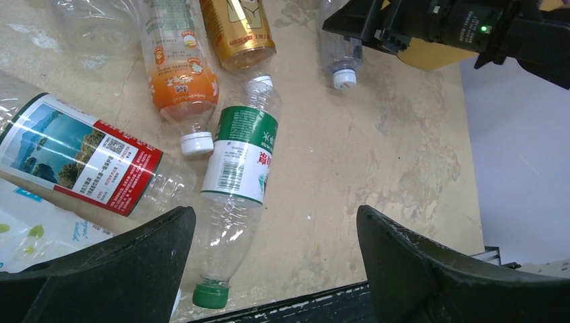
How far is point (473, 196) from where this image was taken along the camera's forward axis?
68.0 centimetres

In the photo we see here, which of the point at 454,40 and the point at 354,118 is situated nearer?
the point at 454,40

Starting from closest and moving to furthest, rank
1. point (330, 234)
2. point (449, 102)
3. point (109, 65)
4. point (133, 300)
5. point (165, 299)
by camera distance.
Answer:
point (133, 300) → point (165, 299) → point (109, 65) → point (330, 234) → point (449, 102)

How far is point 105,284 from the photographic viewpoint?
75 mm

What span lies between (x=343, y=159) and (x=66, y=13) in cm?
35.6

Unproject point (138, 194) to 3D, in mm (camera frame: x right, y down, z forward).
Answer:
(-116, 23, 221)

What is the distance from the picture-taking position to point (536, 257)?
2.102 ft

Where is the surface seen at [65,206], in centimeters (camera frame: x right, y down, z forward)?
(-18.7, 3.5, 23.9)

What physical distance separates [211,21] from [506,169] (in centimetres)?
72.8

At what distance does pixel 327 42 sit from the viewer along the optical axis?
0.423m

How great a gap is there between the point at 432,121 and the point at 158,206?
22.87 inches

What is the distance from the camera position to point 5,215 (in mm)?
178

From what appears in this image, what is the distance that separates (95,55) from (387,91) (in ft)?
1.495

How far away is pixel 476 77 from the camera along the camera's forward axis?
29.30 inches

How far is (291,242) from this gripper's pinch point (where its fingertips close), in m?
0.231

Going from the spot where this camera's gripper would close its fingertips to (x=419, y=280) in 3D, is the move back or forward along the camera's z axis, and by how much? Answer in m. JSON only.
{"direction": "back", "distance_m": 0.069}

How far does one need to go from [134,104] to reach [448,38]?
345 millimetres

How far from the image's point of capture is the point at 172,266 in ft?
0.391

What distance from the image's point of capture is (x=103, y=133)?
21.4cm

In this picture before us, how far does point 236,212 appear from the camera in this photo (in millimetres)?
266

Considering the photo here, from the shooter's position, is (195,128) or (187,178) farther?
(195,128)

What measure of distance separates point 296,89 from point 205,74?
171 millimetres

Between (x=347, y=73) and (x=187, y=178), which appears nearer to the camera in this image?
(x=187, y=178)

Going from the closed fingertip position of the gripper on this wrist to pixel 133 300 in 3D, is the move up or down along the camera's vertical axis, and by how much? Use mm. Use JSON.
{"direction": "down", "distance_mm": 18}

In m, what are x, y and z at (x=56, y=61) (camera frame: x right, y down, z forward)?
(-0.205, -0.091, 0.253)

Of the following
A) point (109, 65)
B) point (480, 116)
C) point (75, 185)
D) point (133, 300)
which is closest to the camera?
point (133, 300)

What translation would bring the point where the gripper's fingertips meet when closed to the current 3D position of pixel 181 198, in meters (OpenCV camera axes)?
(-0.084, 0.005, 0.096)
